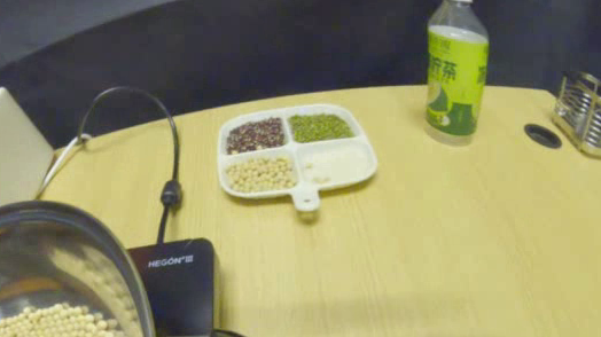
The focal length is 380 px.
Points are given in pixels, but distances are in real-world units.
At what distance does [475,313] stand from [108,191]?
1.308ft

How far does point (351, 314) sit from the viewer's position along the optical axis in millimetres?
249

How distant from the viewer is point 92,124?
1.667ft

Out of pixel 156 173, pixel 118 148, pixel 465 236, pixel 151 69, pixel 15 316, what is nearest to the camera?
pixel 15 316

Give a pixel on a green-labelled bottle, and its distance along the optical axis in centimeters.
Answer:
[455,67], 34.7 centimeters

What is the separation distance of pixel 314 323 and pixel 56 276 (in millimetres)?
188

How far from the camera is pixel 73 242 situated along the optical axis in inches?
7.10

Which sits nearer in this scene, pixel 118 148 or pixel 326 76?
pixel 118 148

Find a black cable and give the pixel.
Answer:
(171, 197)

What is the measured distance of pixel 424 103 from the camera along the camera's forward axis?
49.9 cm

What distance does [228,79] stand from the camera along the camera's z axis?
579 millimetres

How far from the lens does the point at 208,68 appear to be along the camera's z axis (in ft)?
1.829

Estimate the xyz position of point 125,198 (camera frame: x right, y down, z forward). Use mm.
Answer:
(-190, 32, 372)

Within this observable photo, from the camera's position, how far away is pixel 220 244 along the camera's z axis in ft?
1.031

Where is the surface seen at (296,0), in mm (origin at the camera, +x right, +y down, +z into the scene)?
(13, -299, 521)

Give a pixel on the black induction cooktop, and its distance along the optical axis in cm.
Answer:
[174, 310], 19.9 cm

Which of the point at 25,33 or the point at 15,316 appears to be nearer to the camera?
the point at 15,316

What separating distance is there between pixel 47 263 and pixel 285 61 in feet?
1.612

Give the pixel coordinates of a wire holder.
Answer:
(591, 112)

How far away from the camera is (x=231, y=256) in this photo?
0.303 m

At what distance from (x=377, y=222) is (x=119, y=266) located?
0.230 meters
